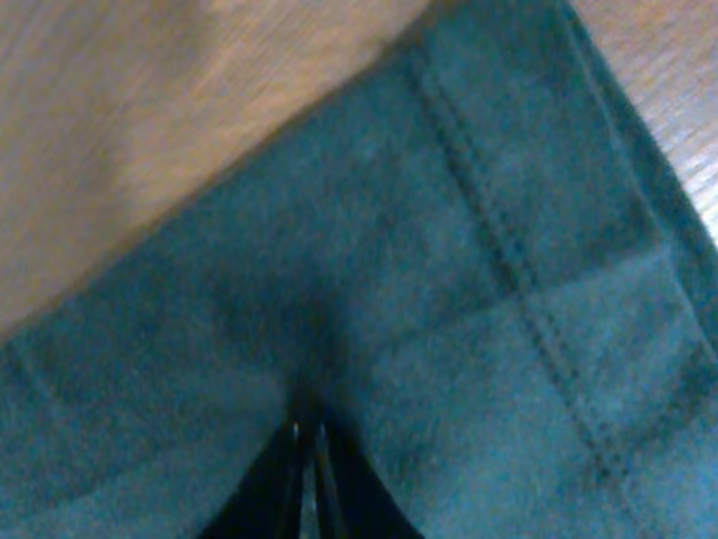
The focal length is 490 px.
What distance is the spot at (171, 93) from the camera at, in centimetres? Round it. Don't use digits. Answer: nine centimetres
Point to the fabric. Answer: (283, 300)
